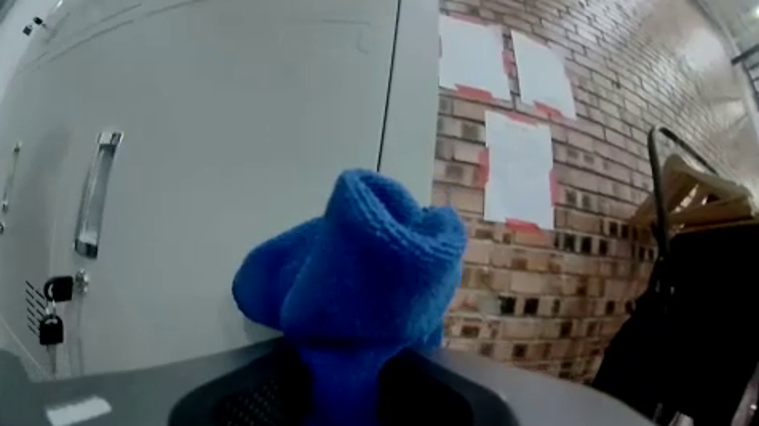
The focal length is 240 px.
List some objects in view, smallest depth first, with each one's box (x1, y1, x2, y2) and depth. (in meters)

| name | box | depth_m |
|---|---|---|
| white paper sheet | [484, 112, 554, 230] | 0.543 |
| white paper sheet | [511, 30, 577, 120] | 0.579 |
| white paper sheet | [439, 14, 511, 102] | 0.599 |

